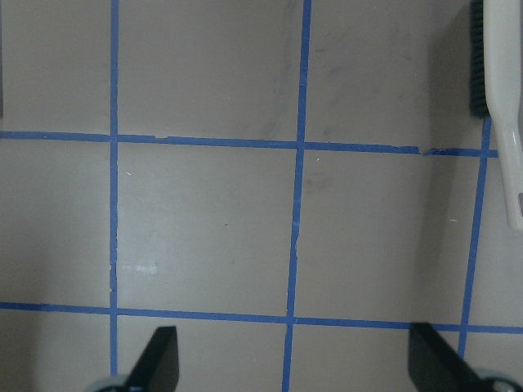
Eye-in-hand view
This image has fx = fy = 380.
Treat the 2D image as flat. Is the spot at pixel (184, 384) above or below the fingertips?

Below

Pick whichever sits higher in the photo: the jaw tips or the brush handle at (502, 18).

The brush handle at (502, 18)

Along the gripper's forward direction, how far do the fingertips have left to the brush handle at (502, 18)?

10.9 inches

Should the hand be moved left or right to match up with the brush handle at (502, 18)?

Right

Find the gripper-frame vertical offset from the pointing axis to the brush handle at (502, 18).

Up 9.1 inches

